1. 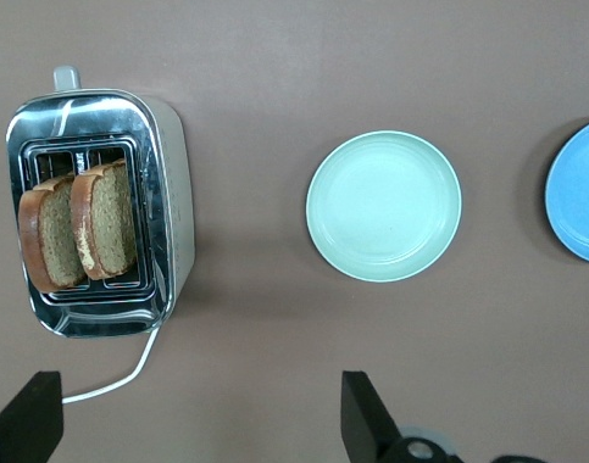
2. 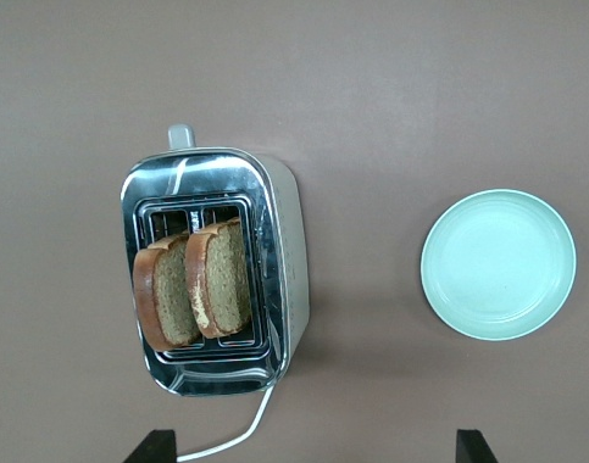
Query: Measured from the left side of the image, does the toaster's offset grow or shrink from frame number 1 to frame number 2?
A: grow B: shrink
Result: A
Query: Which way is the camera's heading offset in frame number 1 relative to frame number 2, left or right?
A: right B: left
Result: A
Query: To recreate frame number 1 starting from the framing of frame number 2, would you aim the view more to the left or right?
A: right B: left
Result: A
